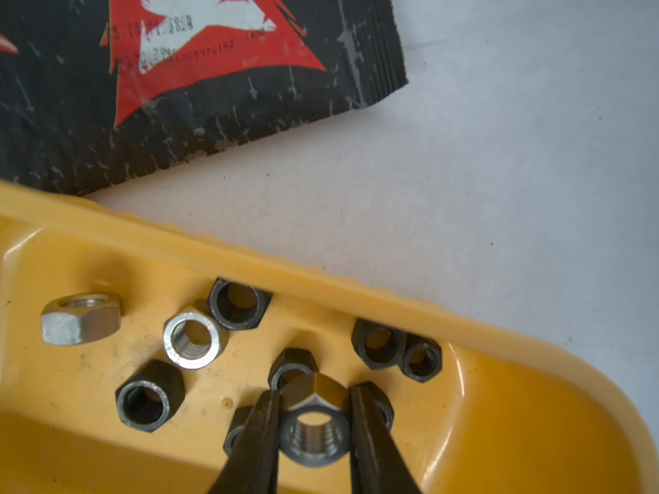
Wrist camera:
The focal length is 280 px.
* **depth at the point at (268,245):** 12.2 cm
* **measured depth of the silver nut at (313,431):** 8.9 cm
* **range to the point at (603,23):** 12.0 cm
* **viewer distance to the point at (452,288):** 13.1 cm
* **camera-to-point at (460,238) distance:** 12.8 cm
